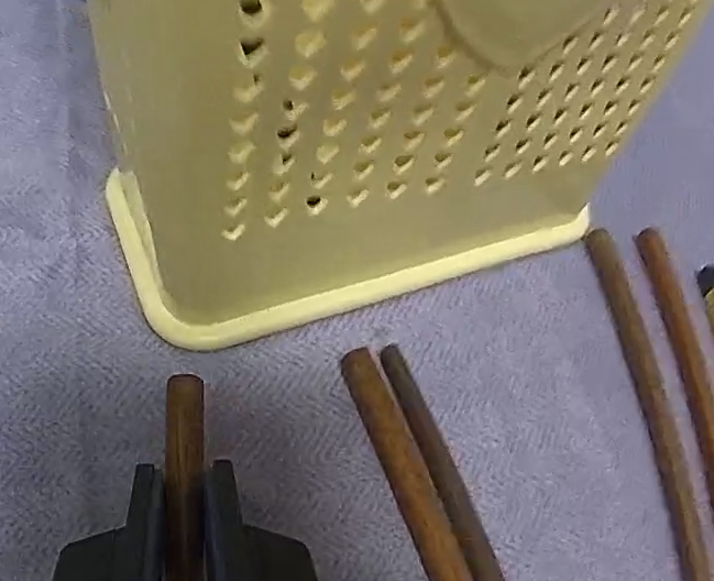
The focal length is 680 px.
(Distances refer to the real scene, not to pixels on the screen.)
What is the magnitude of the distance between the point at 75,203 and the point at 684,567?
0.595 ft

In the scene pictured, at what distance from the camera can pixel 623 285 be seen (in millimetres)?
182

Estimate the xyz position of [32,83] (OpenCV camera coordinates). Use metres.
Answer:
(-0.098, -0.067, 0.187)

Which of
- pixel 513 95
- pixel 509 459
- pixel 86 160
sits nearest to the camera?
pixel 513 95

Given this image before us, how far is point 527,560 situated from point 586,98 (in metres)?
0.100

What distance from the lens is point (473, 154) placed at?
137 millimetres

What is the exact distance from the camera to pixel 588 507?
0.148 m

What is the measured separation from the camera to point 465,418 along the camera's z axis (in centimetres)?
15.4

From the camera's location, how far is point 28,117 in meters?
0.178

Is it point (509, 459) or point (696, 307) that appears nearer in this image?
point (509, 459)

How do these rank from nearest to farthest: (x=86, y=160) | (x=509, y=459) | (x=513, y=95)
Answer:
(x=513, y=95)
(x=509, y=459)
(x=86, y=160)

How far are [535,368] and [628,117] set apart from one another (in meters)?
0.066

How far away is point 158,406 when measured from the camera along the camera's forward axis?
140 mm

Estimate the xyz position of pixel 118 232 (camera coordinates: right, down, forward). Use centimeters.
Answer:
(-5.9, -1.5, 16.1)

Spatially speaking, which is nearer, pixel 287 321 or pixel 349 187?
pixel 349 187

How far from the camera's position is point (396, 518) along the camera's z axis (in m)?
0.137

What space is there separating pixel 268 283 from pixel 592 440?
0.288 feet

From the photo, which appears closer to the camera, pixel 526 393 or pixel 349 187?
pixel 349 187

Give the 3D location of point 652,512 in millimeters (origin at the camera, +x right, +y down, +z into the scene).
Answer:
(76, 52, 150)

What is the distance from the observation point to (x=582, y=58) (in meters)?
0.129

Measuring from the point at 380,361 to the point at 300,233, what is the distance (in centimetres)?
4.0

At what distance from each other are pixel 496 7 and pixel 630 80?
0.056m

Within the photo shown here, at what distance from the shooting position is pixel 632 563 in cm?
14.2
